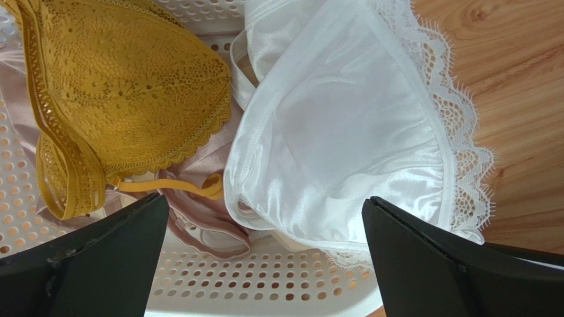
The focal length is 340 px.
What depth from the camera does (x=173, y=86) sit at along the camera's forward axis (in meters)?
0.216

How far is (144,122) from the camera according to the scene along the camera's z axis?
0.719 feet

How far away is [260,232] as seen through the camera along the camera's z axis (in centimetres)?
30.0

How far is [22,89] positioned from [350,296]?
0.303 meters

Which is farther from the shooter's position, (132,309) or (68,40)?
(68,40)

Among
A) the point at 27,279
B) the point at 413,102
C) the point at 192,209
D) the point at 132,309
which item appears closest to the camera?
the point at 27,279

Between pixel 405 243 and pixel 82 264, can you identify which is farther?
pixel 405 243

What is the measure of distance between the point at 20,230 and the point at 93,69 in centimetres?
17.9

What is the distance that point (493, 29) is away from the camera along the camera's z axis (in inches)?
10.35

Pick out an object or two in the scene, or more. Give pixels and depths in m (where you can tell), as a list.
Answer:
- mustard lace garment (113, 89)
- bra (336, 121): 0.209 m

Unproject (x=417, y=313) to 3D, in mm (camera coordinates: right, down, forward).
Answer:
(37, 42, 94)

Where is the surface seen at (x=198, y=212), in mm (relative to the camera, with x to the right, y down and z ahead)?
(-68, 44, 274)

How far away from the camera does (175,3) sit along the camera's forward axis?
24.2 cm

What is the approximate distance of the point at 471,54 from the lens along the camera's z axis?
10.54 inches

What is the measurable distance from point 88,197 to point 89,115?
0.078 meters

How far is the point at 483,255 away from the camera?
0.079 meters

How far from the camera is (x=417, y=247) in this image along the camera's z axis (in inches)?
3.68

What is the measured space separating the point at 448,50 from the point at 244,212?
0.199m
